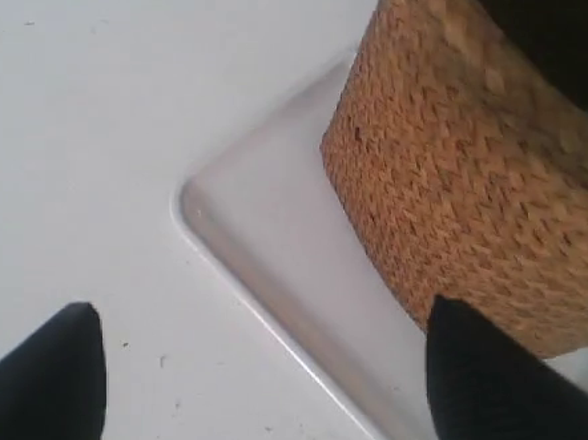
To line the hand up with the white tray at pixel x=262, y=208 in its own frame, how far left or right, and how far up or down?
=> 0.5 centimeters right and 8.5 centimeters down.
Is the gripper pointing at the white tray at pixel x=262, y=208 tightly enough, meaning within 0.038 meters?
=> Nope.
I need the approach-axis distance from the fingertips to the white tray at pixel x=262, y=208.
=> 26.2 centimeters.
